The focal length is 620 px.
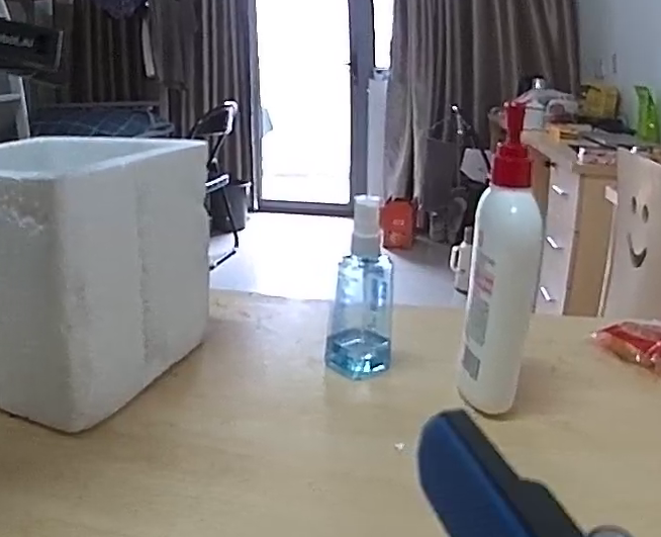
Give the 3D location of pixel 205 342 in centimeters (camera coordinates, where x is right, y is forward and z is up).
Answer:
(-10.0, 49.4, -6.0)

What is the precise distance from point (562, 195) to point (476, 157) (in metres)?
1.332

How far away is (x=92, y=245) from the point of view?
1.081ft

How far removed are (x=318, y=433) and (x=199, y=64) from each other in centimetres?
360.2

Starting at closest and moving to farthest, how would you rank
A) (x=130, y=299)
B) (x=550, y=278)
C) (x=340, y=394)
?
(x=130, y=299)
(x=340, y=394)
(x=550, y=278)

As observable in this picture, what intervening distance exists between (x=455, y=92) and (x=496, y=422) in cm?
332.6

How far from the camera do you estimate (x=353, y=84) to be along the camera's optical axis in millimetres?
3762

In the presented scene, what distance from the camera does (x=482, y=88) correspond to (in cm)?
346.0

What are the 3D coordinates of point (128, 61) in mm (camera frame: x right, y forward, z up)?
(-1254, 3673, 1339)

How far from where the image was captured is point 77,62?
146.23 inches

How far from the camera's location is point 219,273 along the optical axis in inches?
113.48

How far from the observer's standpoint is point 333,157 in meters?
3.936

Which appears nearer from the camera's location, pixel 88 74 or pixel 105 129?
pixel 105 129

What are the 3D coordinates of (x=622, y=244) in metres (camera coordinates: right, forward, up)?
(0.570, 1.101, 0.037)

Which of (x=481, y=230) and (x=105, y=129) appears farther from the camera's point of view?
(x=105, y=129)

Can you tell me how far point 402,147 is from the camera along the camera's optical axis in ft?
11.867

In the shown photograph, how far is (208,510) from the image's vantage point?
30.2 centimetres

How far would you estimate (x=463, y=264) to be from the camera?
276.4 centimetres

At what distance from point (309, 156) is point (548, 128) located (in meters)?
1.904

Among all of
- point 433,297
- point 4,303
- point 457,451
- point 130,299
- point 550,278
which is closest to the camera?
point 457,451

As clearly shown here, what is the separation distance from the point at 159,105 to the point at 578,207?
282.0 cm

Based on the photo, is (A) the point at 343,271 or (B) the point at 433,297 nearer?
(A) the point at 343,271

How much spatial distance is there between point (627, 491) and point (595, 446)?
49mm
